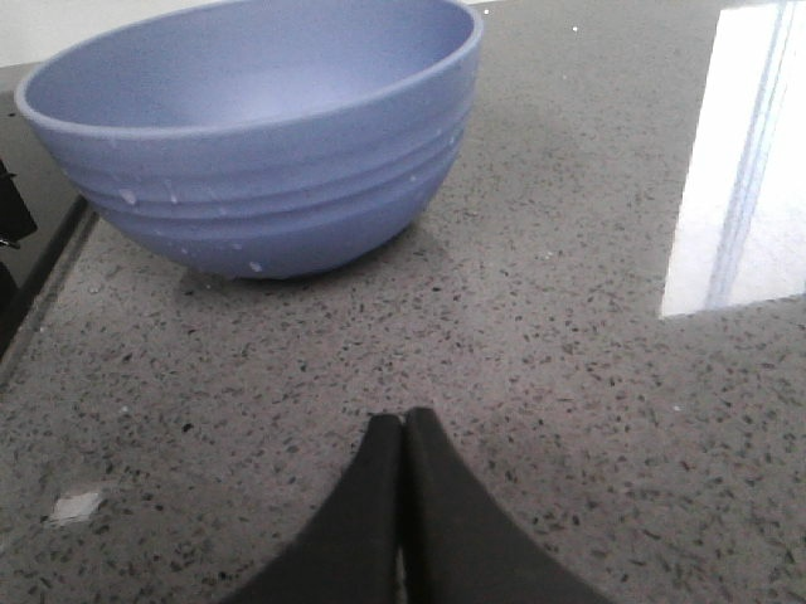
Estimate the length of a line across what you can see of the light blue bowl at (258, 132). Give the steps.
Real span ~ 11.7 cm
Edge pixels: (40, 139), (461, 139)
Apparent span = 461 - 40 = 421 px
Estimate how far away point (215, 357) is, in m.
0.194
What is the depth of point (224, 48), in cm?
26.7
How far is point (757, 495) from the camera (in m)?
0.141
